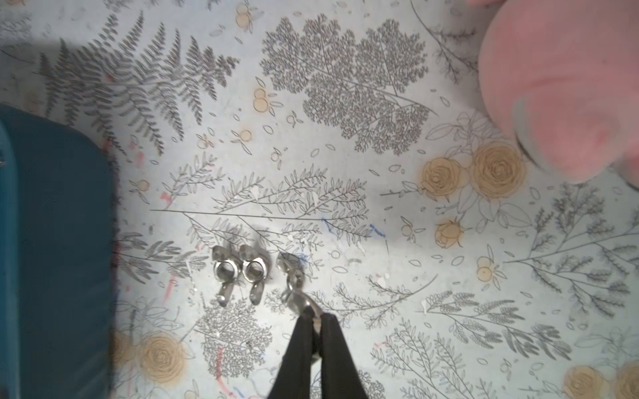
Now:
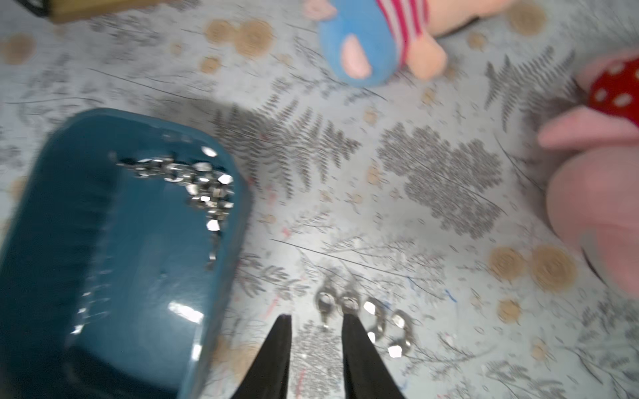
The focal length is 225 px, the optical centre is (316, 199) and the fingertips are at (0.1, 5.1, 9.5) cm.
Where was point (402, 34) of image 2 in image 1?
out of view
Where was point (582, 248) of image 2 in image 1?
[515, 131]
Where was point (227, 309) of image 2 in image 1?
[119, 302]
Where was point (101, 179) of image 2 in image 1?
out of view
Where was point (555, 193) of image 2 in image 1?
[484, 63]
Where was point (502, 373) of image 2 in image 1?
[445, 305]
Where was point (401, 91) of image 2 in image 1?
out of view
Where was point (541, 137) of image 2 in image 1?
out of view
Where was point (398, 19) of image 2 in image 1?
out of view
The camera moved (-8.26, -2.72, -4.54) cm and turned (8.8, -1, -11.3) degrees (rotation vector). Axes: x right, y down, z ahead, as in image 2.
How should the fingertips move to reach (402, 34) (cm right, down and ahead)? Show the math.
Match in image 1: out of view, so can't triangulate
Depth ≈ 17.6 cm
Right of the camera ≈ 6.8 cm
Down from the camera ≈ -12.1 cm
From the fingertips = (right, down, depth) - fingertips = (6.8, -12.1, 17.6) - (0.1, 5.1, 9.5) = (6.7, -17.2, 8.1) cm
Between the fingers? no
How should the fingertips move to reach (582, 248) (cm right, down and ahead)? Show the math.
Match in image 1: (515, 131)
Lens distortion: small
Without the rotation = (515, 131) rotated by (-8.8, 1, 11.3) degrees = (524, 206)
Shift in x = 524 - 582 = -58 px
Pixels from centre = 524 - 316 = 208 px
Depth = (focal length * move right - pixels from centre * move ahead) / shift = (225 * (-8.26) - 208 * (-4.54)) / (-58) = (-1858.5 - (-944.32)) / (-58) = -914.18 / (-58) = 15.8 cm
Right of the camera ≈ 18.8 cm
Down from the camera ≈ 3.3 cm
From the fingertips = (right, down, depth) - fingertips = (18.8, 3.3, 15.8) - (0.1, 5.1, 9.5) = (18.7, -1.8, 6.3) cm
Between the fingers? no
